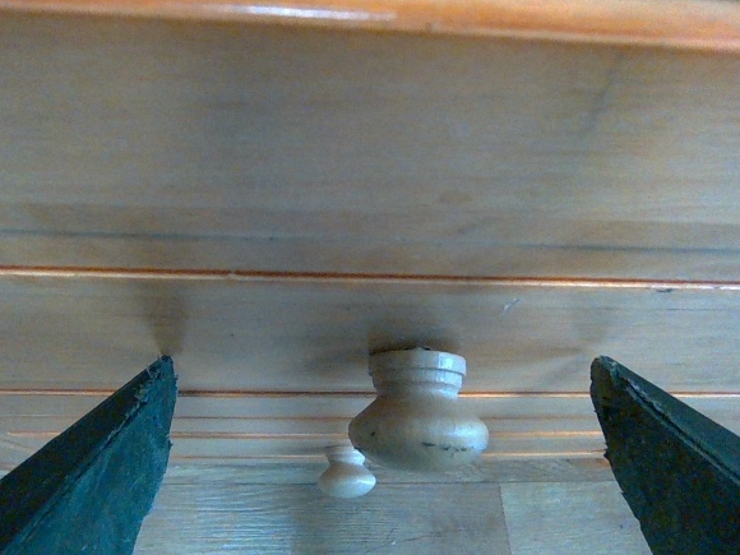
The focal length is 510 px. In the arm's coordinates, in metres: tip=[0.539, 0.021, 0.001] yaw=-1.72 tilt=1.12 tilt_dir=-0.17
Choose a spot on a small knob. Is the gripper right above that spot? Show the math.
Small knob: pixel (347, 479)
Spot straight below the gripper: (372, 368)
Gap right in the picture ~ 0.004 m
Gap up in the picture ~ 0.004 m
Picture right, in the arm's axes = (cos(yaw), sin(yaw)) = (cos(-1.72), sin(-1.72)) = (-0.149, -0.989)
Picture up, in the arm's axes = (-sin(yaw), cos(yaw)) = (0.989, -0.149)
Move = gap right * picture right + gap up * picture up = 0.004 * (-0.149, -0.989) + 0.004 * (0.989, -0.149) = (0.003, -0.005) m
Goal = tip + move = (0.539, 0.021) + (0.003, -0.005) = (0.542, 0.016) m
Distance to move = sqrt(0.003**2 + (-0.005)**2) = 0.006 m
Lined up (within 0.02 m)? 0.006 < 0.02, so yes
